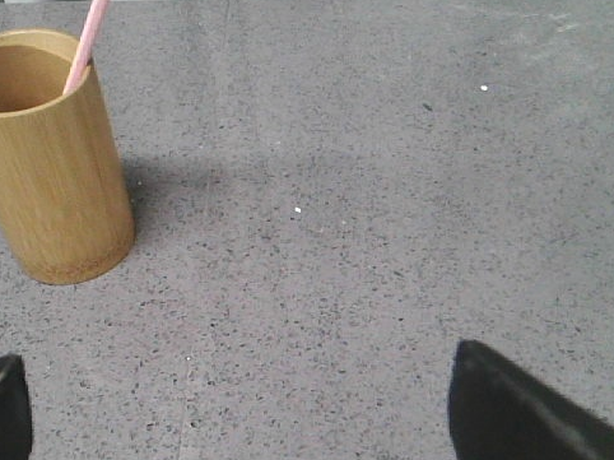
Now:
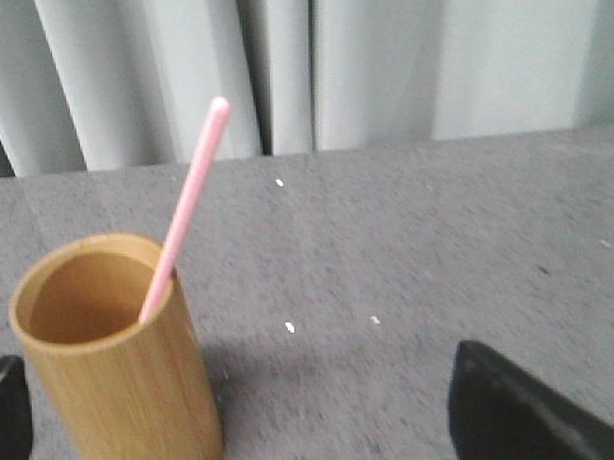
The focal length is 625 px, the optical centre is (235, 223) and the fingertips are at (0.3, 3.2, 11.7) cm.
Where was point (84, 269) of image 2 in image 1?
[4, 60]
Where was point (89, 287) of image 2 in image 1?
[9, 78]
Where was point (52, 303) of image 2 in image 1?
out of view
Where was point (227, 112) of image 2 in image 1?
out of view
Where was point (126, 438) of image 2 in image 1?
[46, 207]
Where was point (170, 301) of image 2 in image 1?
[87, 83]
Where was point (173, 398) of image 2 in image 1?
[90, 176]
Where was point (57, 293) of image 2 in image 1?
out of view
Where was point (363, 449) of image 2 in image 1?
[255, 237]
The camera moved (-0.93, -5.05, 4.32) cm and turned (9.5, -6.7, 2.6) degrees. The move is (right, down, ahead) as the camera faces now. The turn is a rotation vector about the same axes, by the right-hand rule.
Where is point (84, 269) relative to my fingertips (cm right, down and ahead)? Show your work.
In image 1: (4, 60)
Lens distortion: small
With the camera's turn undone = (4, 60) rotated by (-9.5, 6.7, -2.6) degrees = (85, 179)
Parallax in y = 179 − 269 = -90 px
Pixels from centre = 179 − 223 = -44 px
Depth = (focal length × move down − pixels from centre × move ahead) / parallax = (625 × (-5.05) − (-44) × 4.32) / (-90) = (-3156.25 − (-190.08)) / (-90) = -2966.17 / (-90) = 33.0 cm
Right of the camera = (x − centre x) × depth / focal length = (84 − 235) × 33.0 / 625 = -8.0 cm
Down from the camera = (y − centre y) × depth / focal length = (269 − 223) × 33.0 / 625 = 2.4 cm
From the fingertips = (right, down, depth) − fingertips = (-8.0, 2.4, 33.0) − (0.3, 3.2, 11.7) = (-8.3, -0.8, 21.3) cm
Between the fingers? no
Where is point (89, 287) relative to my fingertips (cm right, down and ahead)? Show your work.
In image 1: (9, 78)
Lens distortion: small
With the camera's turn undone = (9, 78) rotated by (-9.5, 6.7, -2.6) degrees = (89, 195)
Parallax in y = 195 − 287 = -92 px
Pixels from centre = 195 − 223 = -28 px
Depth = (focal length × move down − pixels from centre × move ahead) / parallax = (625 × (-5.05) − (-28) × 4.32) / (-92) = (-3156.25 − (-120.96)) / (-92) = -3035.29 / (-92) = 33.0 cm
Right of the camera = (x − centre x) × depth / focal length = (89 − 235) × 33.0 / 625 = -7.7 cm
Down from the camera = (y − centre y) × depth / focal length = (287 − 223) × 33.0 / 625 = 3.4 cm
From the fingertips = (right, down, depth) − fingertips = (-7.7, 3.4, 33.0) − (0.3, 3.2, 11.7) = (-8.0, 0.2, 21.3) cm
Between the fingers? no
